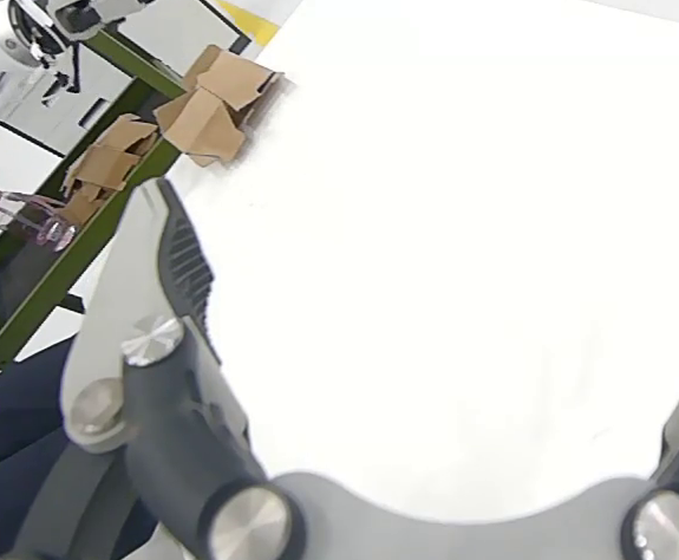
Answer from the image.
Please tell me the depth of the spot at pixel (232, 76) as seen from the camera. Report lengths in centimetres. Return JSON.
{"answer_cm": 71.7}
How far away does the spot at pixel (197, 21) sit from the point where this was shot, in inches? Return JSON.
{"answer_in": 66.4}
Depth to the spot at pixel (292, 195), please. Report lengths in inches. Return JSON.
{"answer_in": 24.6}
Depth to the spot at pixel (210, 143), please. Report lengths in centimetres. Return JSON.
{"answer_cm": 70.1}
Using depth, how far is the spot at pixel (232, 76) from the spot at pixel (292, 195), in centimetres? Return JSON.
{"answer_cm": 20.6}
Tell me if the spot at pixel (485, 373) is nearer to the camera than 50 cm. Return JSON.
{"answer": true}
